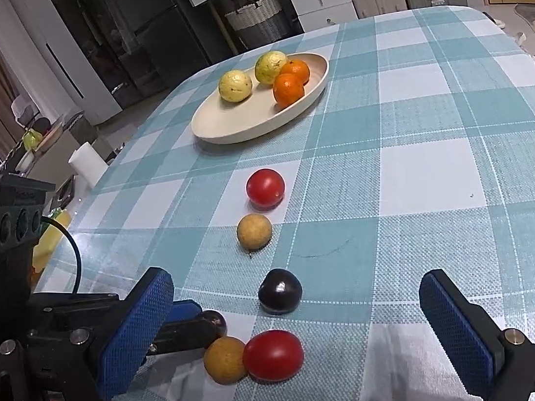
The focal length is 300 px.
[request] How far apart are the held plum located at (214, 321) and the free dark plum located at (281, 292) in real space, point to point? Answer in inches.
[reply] That's roughly 2.0 inches.
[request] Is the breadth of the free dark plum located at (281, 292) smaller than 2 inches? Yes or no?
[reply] Yes.
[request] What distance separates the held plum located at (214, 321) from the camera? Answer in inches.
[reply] It's about 6.9 inches away.
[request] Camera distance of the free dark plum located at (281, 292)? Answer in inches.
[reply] I'd say 6.6 inches.
